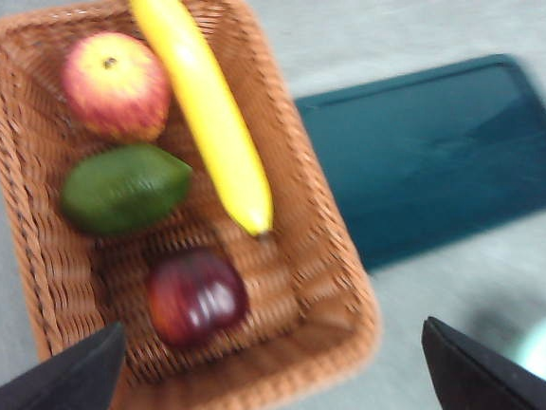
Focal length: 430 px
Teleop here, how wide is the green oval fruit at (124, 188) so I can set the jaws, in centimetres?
5.5 centimetres
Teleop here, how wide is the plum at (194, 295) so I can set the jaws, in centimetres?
5.7 centimetres
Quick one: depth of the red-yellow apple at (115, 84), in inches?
11.0 inches
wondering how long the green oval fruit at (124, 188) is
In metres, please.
0.086 metres
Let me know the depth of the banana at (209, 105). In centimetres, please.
31.1 centimetres
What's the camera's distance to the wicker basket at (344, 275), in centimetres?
28.4 centimetres
